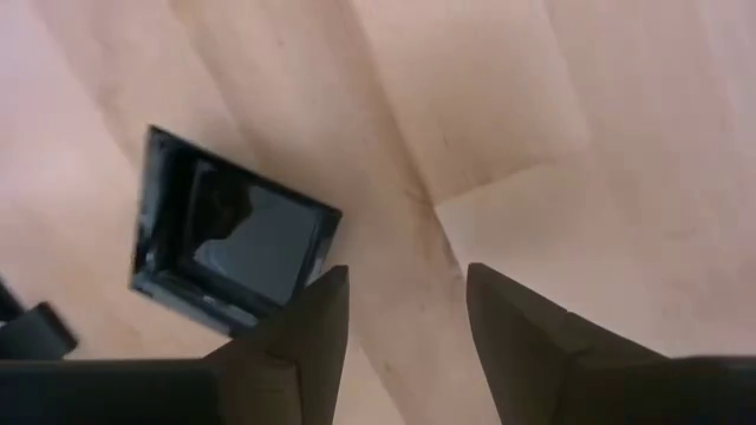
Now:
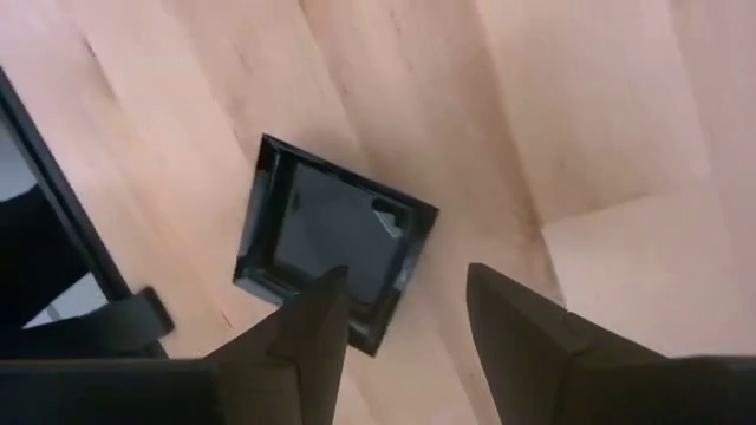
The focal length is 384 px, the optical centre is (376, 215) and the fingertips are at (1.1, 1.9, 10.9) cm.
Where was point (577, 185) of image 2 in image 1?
[464, 160]
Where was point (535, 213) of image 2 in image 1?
[428, 191]
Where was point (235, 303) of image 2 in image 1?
[139, 312]
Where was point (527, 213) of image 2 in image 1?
[420, 192]
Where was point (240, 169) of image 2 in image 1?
[120, 166]
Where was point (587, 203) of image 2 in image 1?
[477, 178]
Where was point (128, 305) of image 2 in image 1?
[24, 324]
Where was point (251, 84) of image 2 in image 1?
[119, 70]
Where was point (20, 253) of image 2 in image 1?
out of view
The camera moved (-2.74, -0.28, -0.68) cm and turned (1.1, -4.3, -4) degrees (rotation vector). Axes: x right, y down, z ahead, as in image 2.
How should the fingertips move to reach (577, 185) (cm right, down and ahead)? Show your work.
In image 1: (464, 160)
Lens distortion: small
Corrected for the turn = (464, 160) rotated by (-1.1, 4.3, 4) degrees = (498, 174)
Parallax in x = 498 − 577 = -79 px
Pixels from centre = 498 − 376 = 122 px
Depth = (focal length × move right − pixels from centre × move ahead) ÷ parallax = (384 × (-2.74) − 122 × (-0.68)) ÷ (-79) = (-1052.16 − (-82.96)) ÷ (-79) = -969.2 ÷ (-79) = 12.3 cm
Right of the camera = (x − centre x) × depth ÷ focal length = (577 − 376) × 12.3 ÷ 384 = 6.4 cm
Down from the camera = (y − centre y) × depth ÷ focal length = (185 − 215) × 12.3 ÷ 384 = -1.0 cm
Offset = (right, down, depth) − fingertips = (6.4, -1.0, 12.3) − (1.1, 1.9, 10.9) = (5.3, -2.9, 1.4) cm
Between the fingers? no
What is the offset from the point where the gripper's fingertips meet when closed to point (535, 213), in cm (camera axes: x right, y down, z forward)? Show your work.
In image 1: (428, 191)
Lens distortion: small
Corrected for the turn = (428, 191) rotated by (-1.1, 4.3, 4) degrees = (459, 203)
Parallax in x = 459 − 535 = -76 px
Pixels from centre = 459 − 376 = 83 px
Depth = (focal length × move right − pixels from centre × move ahead) ÷ parallax = (384 × (-2.74) − 83 × (-0.68)) ÷ (-76) = (-1052.16 − (-56.44)) ÷ (-76) = -995.72 ÷ (-76) = 13.1 cm
Right of the camera = (x − centre x) × depth ÷ focal length = (535 − 376) × 13.1 ÷ 384 = 5.4 cm
Down from the camera = (y − centre y) × depth ÷ focal length = (213 − 215) × 13.1 ÷ 384 = -0.1 cm
Offset = (right, down, depth) − fingertips = (5.4, -0.1, 13.1) − (1.1, 1.9, 10.9) = (4.3, -2.0, 2.2) cm
Between the fingers? no
